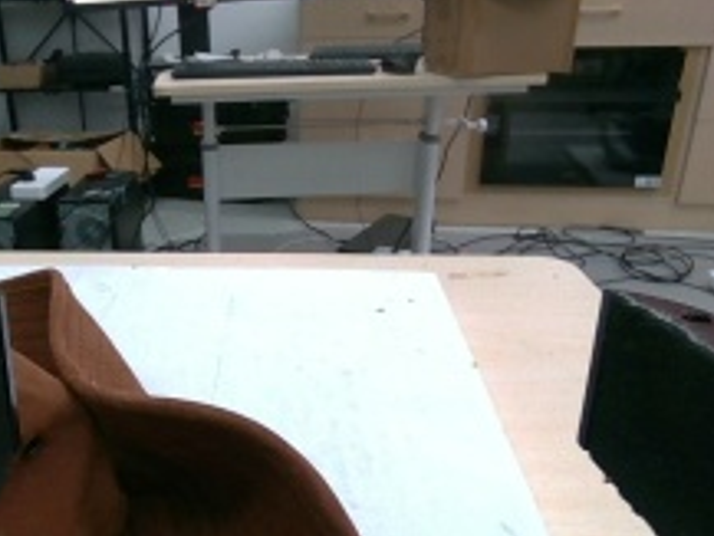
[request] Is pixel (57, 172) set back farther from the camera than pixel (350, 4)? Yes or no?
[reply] No
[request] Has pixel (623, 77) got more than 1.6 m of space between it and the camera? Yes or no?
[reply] Yes
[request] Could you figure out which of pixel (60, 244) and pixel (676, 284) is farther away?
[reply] pixel (676, 284)
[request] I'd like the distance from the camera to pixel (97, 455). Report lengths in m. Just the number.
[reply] 0.19
